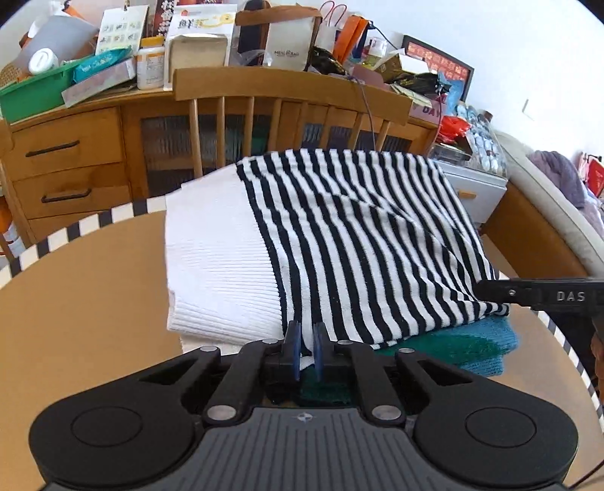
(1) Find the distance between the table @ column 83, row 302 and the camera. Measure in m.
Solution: 0.204
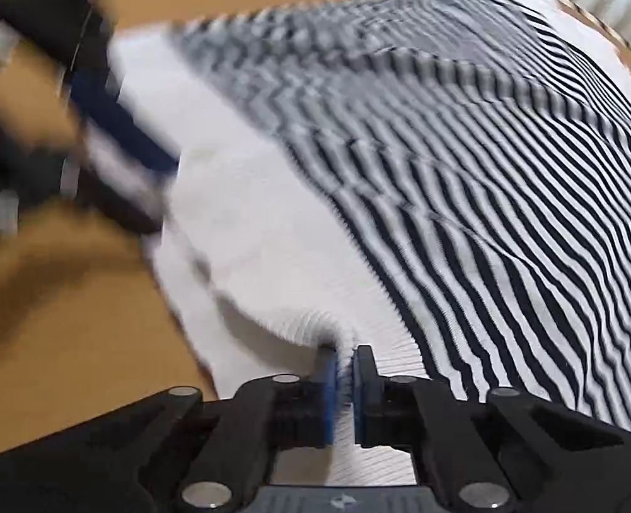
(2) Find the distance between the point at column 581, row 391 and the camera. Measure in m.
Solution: 0.200
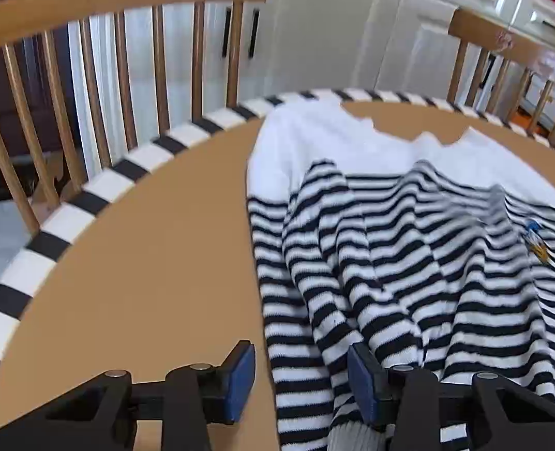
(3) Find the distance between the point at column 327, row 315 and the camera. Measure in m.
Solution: 0.189
